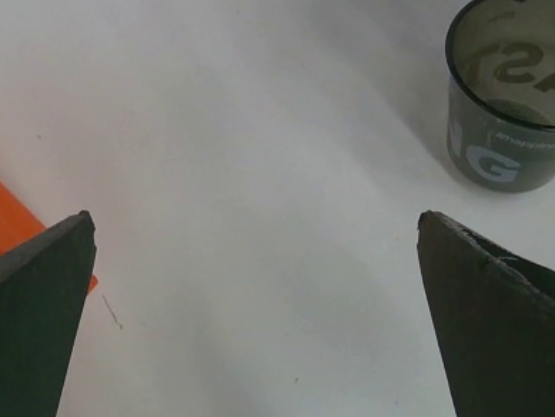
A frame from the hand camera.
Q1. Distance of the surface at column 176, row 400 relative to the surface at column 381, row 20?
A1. about 27.8 centimeters

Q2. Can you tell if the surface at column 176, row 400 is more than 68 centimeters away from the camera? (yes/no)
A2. no

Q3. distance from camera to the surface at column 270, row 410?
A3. about 32.2 centimeters

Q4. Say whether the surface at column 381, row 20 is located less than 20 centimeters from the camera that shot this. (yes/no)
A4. no

